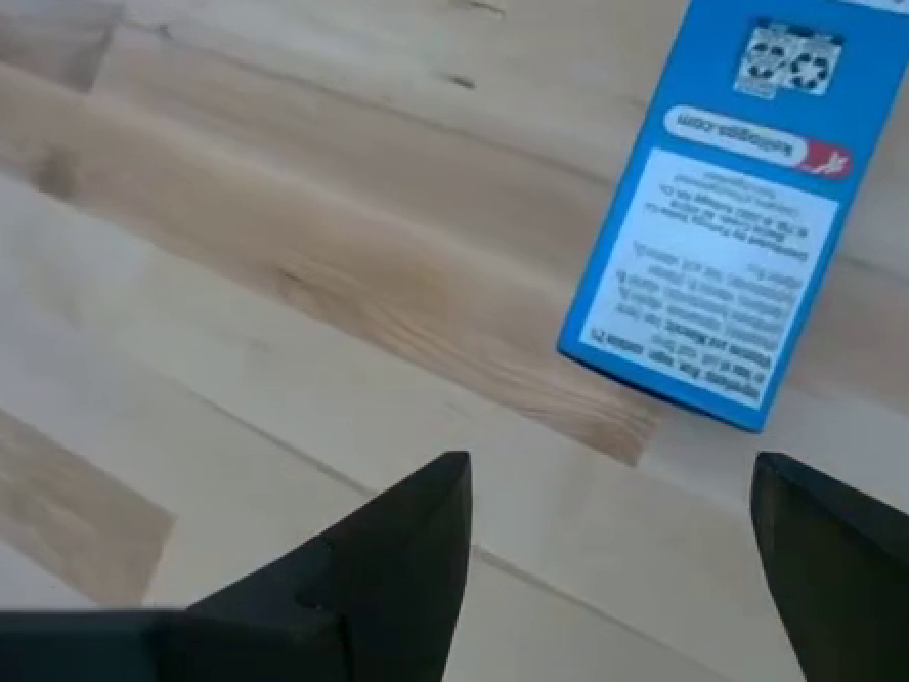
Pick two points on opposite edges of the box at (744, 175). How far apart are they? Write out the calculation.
Real span ≈ 4.2 cm
Endpoints: (640, 135), (846, 216)
Span in the image = √((846 - 640)² + (216 - 135)²) = 221 px
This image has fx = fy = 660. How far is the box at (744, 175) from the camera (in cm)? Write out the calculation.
Distance = focal length · real span / span in the image = 660 · 4.2 / 221 = 12.5 cm
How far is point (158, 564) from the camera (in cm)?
24.6
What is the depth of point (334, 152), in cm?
23.7
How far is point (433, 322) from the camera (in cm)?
22.2
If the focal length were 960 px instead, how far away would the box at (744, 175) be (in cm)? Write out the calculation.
Distance = focal length · real span / span in the image = 960 · 4.2 / 221 = 18.2 cm
